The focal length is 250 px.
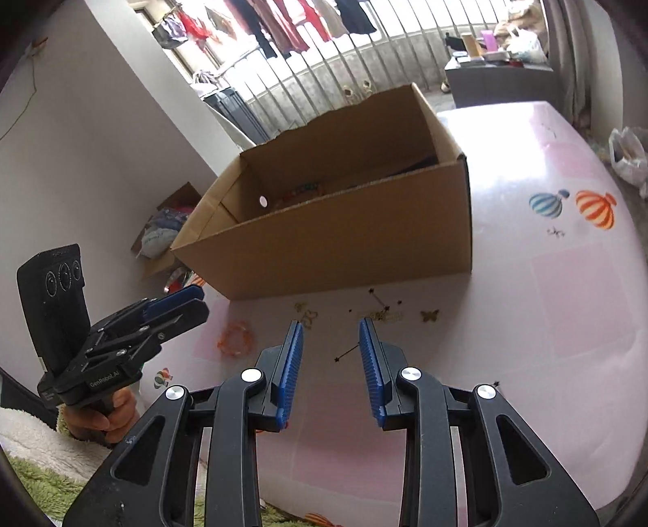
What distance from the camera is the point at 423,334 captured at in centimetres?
20.4

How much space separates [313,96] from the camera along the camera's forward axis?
1935mm

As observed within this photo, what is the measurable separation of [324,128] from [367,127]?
0.209 ft

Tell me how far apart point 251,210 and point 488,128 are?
44.7 centimetres

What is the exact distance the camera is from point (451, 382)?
0.544 ft

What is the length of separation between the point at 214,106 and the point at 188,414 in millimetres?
1634

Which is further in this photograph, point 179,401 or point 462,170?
point 462,170

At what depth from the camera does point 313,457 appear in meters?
0.17

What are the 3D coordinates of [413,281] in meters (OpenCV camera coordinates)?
(0.089, 0.018, 0.236)

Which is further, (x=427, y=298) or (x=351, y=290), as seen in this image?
(x=351, y=290)

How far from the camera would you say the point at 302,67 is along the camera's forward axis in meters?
1.70

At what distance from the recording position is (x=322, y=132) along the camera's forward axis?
336mm

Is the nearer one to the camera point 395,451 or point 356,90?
point 395,451

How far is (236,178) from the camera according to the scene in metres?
0.38

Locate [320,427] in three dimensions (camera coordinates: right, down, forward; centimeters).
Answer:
(-0.4, 14.8, 19.1)

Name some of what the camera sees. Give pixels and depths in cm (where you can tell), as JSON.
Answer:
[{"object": "orange bracelet", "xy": [237, 339]}, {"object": "box", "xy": [337, 239], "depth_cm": 20.0}, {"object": "pink tablecloth", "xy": [548, 284]}]

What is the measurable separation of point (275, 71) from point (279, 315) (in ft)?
7.62

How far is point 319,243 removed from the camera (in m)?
0.21
